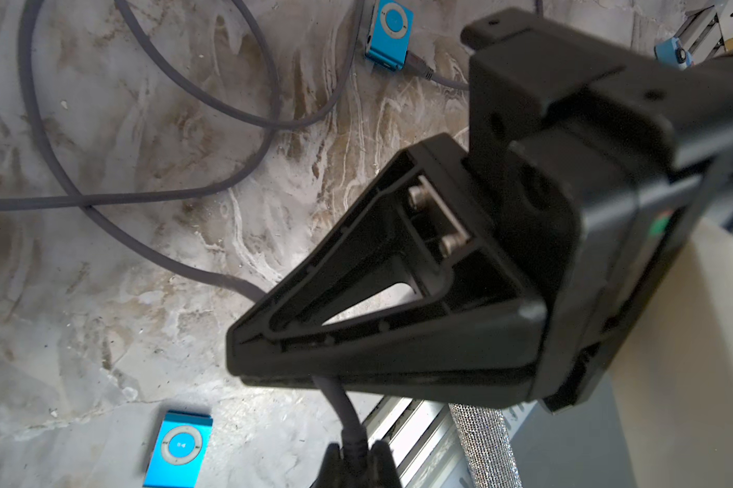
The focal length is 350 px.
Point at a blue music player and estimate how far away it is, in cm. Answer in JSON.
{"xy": [183, 437], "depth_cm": 20.6}
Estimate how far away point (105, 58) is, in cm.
18.8
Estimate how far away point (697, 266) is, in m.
0.061
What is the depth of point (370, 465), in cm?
8.4
